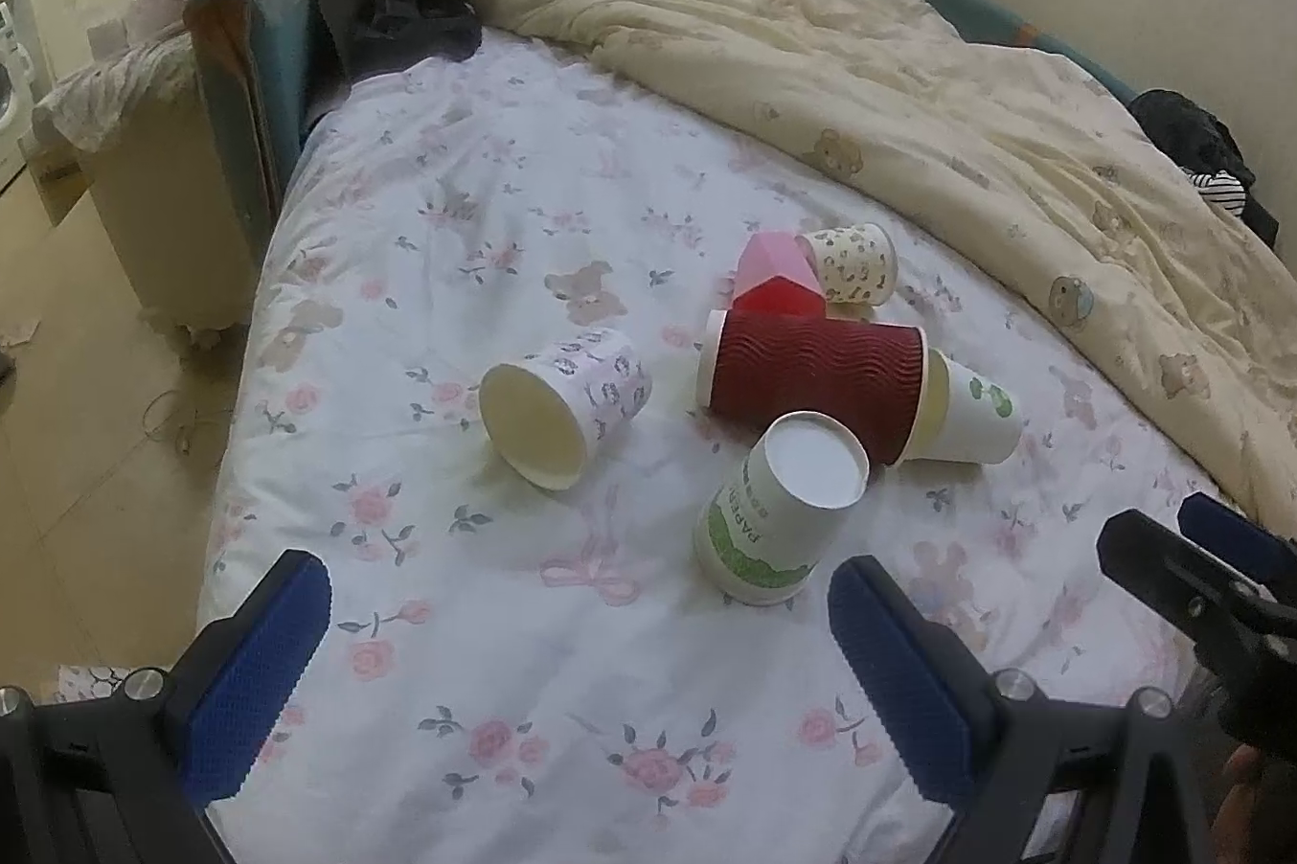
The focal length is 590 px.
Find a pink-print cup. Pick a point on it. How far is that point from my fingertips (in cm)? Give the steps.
Where the fingertips would meet: pixel (576, 543), depth ≈ 13.1 cm
Pink-print cup: pixel (550, 408), depth ≈ 27.0 cm
Forward = object depth - fingertip depth = 27.0 - 13.1 = 13.9 cm
Right of the fingertips ≈ -1.2 cm
Down from the fingertips ≈ -2.6 cm
Straight-line distance = sqrt(forward^2 + right^2 + down^2) = sqrt(13.9^2 + (-1.2)^2 + (-2.6)^2) = 14.2 cm
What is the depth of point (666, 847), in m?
0.18
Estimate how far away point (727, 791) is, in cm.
20.1
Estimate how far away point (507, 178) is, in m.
0.50
